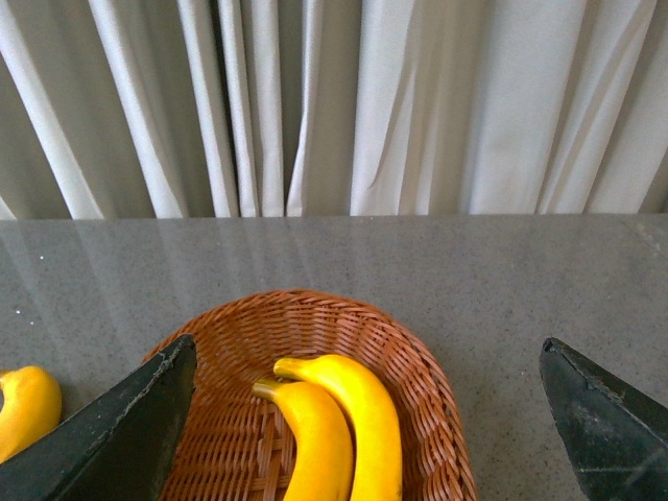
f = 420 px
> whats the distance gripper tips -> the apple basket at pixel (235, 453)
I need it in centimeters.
25.6 cm.
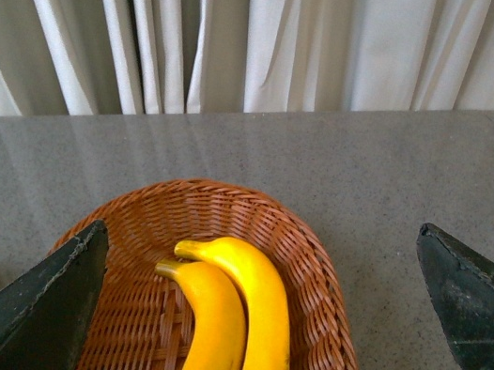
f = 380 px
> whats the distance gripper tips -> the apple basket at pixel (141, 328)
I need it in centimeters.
25.7 cm.
